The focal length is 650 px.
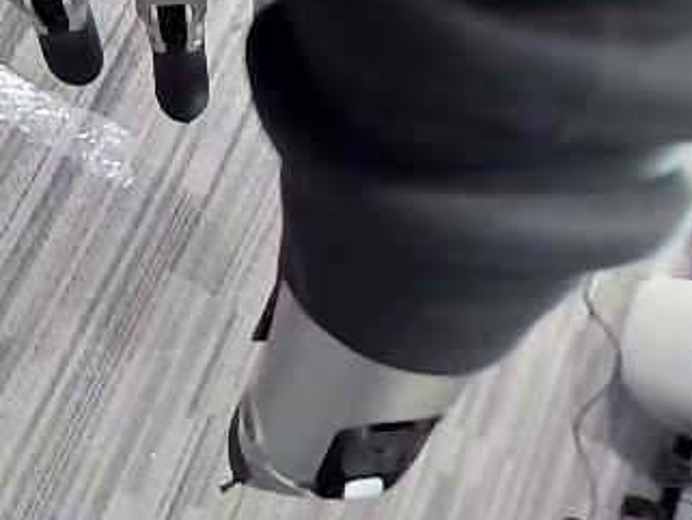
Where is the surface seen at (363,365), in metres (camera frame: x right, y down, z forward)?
(0.002, 0.017, 0.111)

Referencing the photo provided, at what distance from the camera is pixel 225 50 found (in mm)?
746

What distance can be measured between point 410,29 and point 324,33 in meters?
0.01

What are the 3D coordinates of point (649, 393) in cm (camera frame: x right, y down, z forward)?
(71.1, 31.2, 170.3)

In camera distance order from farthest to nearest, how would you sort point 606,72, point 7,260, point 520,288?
point 7,260
point 520,288
point 606,72

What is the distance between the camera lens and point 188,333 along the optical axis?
30.62 inches

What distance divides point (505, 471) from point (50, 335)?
3.444ft

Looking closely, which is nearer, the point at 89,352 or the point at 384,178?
the point at 384,178

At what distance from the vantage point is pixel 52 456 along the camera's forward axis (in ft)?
2.23

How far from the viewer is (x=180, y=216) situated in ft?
2.42

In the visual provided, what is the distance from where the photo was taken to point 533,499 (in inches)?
60.15

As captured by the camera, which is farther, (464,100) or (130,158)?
(130,158)

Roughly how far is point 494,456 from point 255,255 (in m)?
0.78

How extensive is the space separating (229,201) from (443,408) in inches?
26.74

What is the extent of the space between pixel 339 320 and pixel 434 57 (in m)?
0.05

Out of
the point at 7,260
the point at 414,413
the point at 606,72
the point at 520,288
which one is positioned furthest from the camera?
the point at 7,260

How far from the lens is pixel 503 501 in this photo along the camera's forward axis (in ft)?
4.71

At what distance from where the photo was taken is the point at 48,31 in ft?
0.52

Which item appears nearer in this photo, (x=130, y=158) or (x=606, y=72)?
(x=606, y=72)

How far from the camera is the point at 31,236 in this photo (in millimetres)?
618

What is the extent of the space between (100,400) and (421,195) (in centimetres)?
70.9

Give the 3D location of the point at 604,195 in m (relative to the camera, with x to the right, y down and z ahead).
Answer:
(0.027, -0.007, 0.073)

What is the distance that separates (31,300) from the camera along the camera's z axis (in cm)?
62.9
